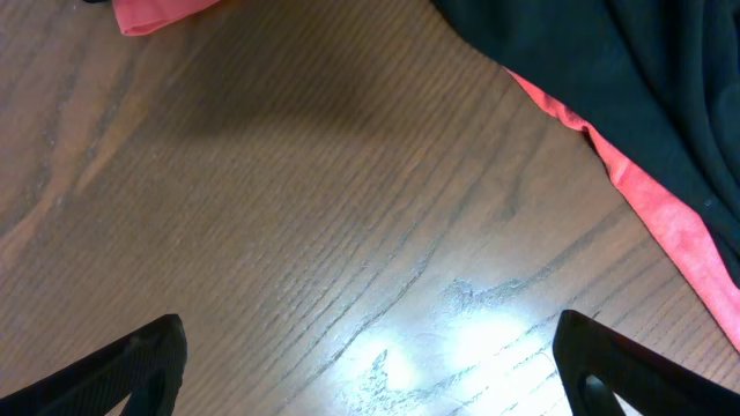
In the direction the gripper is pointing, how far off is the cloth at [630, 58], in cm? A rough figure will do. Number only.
12

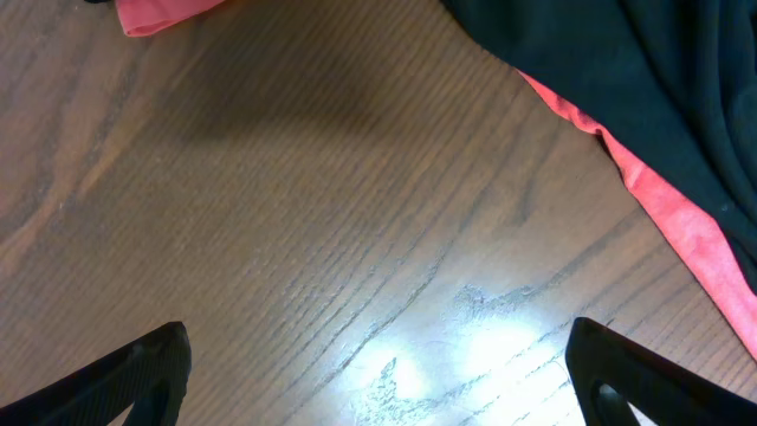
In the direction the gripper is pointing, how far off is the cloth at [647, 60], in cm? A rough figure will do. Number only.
12

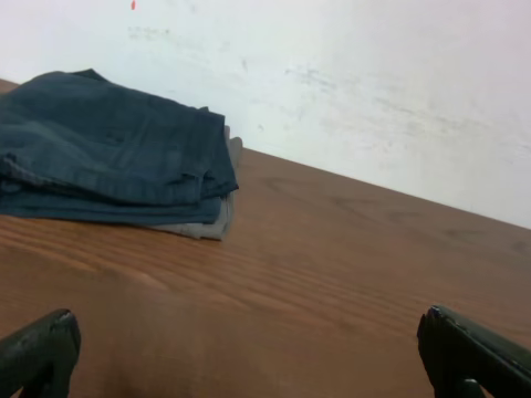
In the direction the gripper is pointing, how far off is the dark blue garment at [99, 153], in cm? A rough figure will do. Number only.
29

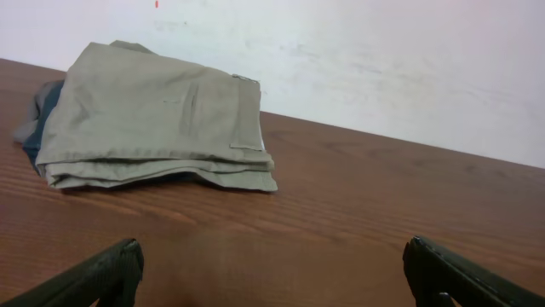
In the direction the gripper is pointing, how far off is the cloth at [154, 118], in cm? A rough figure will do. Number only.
25

